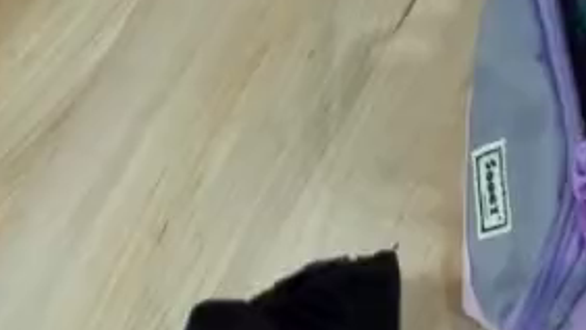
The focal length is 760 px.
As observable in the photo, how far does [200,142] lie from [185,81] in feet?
0.12

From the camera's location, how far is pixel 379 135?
1.268 feet

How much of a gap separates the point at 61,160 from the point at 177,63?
8.1 cm

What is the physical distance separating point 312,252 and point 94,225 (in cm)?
11.8

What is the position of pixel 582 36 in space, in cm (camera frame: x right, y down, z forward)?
(13.5, -6.1, 34.3)

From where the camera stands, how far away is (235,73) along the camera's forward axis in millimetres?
416

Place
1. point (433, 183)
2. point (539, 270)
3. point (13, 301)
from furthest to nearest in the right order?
point (13, 301) > point (433, 183) > point (539, 270)

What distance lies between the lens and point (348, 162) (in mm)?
387

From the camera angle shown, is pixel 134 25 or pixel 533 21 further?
pixel 134 25

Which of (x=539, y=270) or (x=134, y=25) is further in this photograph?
(x=134, y=25)

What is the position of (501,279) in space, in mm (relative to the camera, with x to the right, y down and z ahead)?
(86, 47, 301)

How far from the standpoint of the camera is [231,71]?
41.7cm

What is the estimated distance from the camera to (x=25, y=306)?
41.1cm

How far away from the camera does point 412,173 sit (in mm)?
377

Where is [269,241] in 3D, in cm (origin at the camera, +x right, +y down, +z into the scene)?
(-1.1, 3.9, 38.7)

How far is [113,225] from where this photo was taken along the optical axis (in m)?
0.41

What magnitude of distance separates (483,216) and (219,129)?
0.515 feet

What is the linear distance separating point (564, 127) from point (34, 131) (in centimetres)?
28.9

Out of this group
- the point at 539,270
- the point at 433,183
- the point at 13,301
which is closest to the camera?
the point at 539,270

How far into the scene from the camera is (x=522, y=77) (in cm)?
29.6

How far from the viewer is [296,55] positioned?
1.345ft

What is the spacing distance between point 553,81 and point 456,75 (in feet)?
0.35
